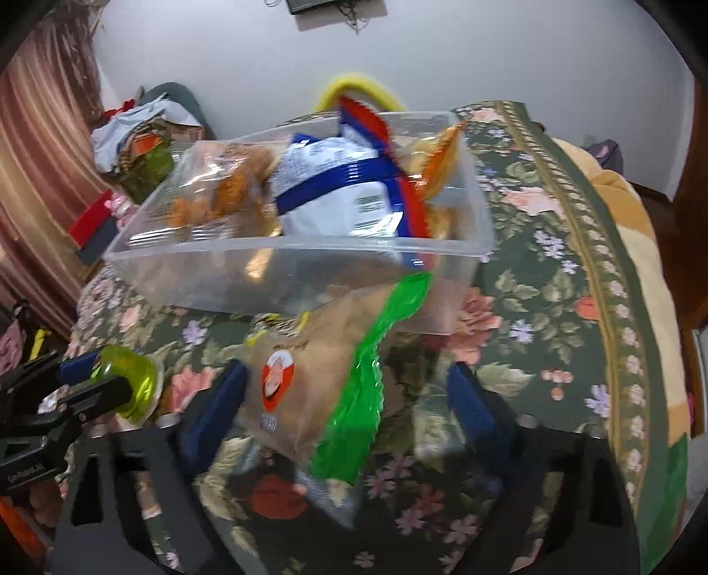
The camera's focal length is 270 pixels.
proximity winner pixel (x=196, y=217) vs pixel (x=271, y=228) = Pixel (x=196, y=217).
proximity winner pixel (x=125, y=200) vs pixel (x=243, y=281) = Pixel (x=243, y=281).
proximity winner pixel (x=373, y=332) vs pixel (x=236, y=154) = Pixel (x=373, y=332).
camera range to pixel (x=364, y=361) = 3.3 inches.
